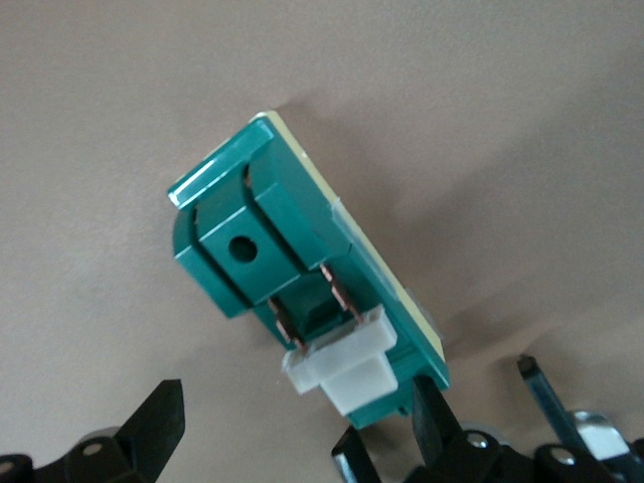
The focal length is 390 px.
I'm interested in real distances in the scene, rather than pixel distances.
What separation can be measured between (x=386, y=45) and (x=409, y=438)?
0.577 ft

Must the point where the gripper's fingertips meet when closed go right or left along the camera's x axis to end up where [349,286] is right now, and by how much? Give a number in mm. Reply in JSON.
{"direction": "right", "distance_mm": 19}

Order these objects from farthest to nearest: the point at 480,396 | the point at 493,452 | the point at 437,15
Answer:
the point at 480,396 > the point at 437,15 > the point at 493,452

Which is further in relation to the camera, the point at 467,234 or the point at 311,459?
the point at 311,459

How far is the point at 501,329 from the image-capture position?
0.165 metres

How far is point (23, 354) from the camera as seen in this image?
19.9 cm

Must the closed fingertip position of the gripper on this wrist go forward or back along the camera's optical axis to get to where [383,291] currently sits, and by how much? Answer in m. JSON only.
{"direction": "back", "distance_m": 0.030}

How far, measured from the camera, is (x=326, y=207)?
0.129 m

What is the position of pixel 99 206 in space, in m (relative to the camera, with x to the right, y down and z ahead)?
(-0.096, -0.015, 0.164)

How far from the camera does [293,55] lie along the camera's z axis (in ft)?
0.444

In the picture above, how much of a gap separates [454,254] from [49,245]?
0.579 ft

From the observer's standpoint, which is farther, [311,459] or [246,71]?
[311,459]

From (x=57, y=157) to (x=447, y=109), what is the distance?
15.4 centimetres

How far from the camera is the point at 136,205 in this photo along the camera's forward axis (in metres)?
0.162

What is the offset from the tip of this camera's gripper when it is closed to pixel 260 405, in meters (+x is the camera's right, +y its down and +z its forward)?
(-0.021, 0.021, 0.031)

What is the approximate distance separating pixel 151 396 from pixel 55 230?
0.301 ft

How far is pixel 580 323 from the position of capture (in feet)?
0.526

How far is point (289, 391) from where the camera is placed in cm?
18.9

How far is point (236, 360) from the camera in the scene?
185 mm

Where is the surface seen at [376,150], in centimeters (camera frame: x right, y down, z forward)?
(1.9, -3.4, 14.4)

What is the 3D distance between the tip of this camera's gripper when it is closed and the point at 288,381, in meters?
0.025

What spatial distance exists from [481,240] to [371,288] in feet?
0.176

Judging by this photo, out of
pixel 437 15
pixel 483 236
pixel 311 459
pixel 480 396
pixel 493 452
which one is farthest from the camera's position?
pixel 311 459

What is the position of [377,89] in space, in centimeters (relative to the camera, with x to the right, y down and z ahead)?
(1.9, -5.4, 13.6)

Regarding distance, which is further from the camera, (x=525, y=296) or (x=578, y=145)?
(x=525, y=296)

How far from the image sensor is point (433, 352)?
0.475 ft

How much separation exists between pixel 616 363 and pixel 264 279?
15.7 centimetres
